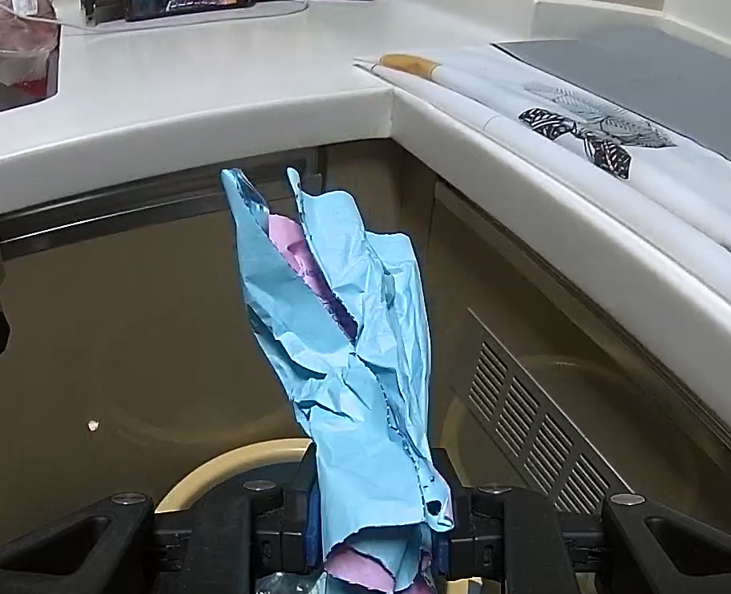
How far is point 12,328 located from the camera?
0.392 meters

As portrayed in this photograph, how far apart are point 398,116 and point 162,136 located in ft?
0.547

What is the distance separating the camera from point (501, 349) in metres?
0.415

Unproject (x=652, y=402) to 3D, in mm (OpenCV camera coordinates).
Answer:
(151, 55, 288)

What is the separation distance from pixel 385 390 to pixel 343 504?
34 mm

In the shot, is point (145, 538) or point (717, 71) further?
point (717, 71)

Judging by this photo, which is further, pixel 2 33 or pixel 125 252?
pixel 2 33

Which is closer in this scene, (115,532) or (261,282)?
(115,532)

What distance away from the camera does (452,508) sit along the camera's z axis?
0.101m

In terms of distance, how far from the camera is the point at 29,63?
0.624 metres

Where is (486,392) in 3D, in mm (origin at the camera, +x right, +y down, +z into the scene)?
(91, 72, 443)

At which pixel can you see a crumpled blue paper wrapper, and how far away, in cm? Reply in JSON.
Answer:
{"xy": [353, 345], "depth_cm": 14.8}

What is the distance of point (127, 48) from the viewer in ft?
1.778

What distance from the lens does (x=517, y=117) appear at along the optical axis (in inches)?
13.53

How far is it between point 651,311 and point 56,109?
1.366 feet

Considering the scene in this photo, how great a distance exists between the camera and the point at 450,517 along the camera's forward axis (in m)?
0.100

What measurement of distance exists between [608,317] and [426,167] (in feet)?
0.641

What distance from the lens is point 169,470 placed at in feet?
1.797
